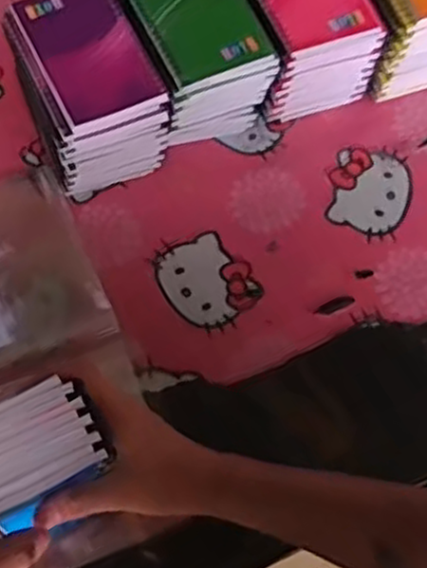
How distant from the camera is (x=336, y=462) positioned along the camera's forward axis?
0.603 m

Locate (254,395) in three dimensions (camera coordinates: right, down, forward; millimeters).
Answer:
(32, 90, 606)

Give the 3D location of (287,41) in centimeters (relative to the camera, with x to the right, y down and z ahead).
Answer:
(5.7, -19.4, 62.6)

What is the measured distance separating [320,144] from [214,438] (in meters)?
0.291

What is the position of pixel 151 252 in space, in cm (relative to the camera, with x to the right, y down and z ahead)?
(-5.3, -2.6, 63.6)

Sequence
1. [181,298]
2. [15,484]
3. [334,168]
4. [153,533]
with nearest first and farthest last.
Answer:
[15,484] → [153,533] → [181,298] → [334,168]

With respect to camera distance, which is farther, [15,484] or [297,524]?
[297,524]

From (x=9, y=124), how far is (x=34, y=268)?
0.144 m

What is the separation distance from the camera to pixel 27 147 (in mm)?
659

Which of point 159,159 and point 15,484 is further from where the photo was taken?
point 159,159

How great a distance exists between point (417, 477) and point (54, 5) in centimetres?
47.5

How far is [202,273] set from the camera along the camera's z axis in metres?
0.635

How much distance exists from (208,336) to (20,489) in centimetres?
23.3

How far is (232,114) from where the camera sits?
672mm

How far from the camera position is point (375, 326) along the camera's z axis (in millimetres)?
642

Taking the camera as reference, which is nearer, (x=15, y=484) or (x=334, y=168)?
(x=15, y=484)

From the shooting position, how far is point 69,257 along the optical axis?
0.624 meters

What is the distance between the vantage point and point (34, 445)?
0.435 m

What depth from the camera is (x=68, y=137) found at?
575 mm

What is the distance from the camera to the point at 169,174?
0.667 m

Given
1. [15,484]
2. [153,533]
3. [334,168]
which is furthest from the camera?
[334,168]

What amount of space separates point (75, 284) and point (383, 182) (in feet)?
0.948

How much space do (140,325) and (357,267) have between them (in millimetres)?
194
